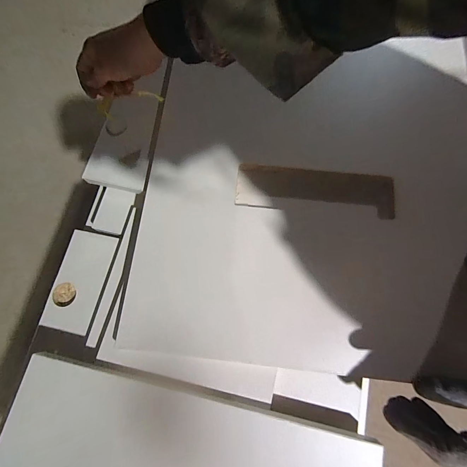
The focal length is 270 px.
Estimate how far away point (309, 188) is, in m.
0.39
